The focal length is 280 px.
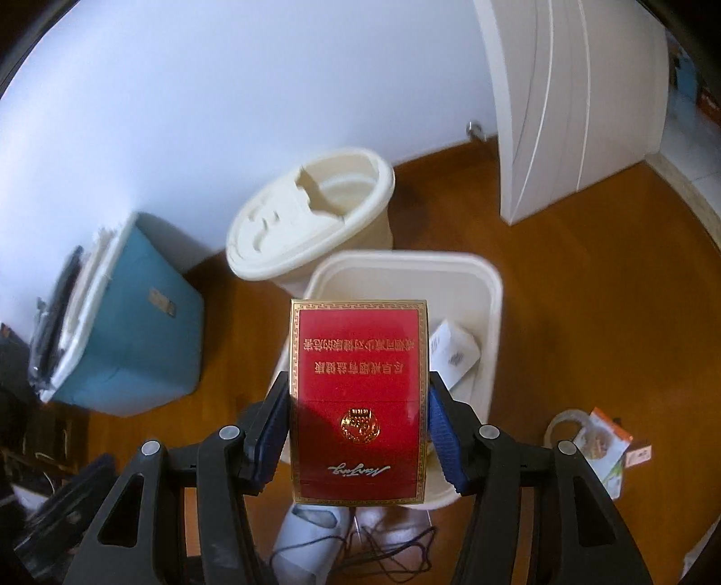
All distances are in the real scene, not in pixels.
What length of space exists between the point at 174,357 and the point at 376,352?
69.8 cm

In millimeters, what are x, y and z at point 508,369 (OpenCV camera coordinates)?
(261, 107, 426)

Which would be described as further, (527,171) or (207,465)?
(527,171)

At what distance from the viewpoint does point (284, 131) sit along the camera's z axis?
1.782 ft

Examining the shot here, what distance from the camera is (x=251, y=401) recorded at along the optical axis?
58.0cm

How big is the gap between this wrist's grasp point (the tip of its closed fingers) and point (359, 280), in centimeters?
21.8

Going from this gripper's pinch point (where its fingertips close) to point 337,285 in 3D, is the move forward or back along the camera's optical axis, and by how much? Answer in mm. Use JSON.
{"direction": "forward", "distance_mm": 210}

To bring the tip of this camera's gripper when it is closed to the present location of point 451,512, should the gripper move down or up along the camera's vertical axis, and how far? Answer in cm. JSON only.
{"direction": "down", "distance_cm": 29.6}

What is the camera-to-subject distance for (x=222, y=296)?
79.2 centimetres

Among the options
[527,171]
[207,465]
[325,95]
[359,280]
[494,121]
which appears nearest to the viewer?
[207,465]

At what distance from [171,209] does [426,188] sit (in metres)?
0.711

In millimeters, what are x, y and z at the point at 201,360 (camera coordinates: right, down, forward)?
(-445, 151, 699)

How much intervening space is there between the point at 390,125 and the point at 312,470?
2.352 ft

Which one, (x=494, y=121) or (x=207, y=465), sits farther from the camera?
(x=494, y=121)

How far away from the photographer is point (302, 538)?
345 mm

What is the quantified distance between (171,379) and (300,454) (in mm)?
675

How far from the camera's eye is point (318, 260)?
1.519 feet

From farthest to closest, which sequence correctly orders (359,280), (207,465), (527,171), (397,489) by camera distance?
(527,171) > (359,280) > (397,489) > (207,465)

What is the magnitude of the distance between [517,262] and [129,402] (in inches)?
43.27

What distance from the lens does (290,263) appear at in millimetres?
449

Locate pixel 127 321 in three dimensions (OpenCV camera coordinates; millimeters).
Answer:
(-518, 30, 471)

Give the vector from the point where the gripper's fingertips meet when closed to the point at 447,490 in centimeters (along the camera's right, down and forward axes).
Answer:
(7.1, 11.0, 5.2)

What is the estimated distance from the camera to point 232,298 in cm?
76.8

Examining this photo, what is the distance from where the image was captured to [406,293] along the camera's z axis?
13.19 inches

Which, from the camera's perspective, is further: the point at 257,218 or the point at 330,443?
the point at 257,218

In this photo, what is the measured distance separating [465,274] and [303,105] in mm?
536

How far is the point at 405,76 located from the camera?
473mm
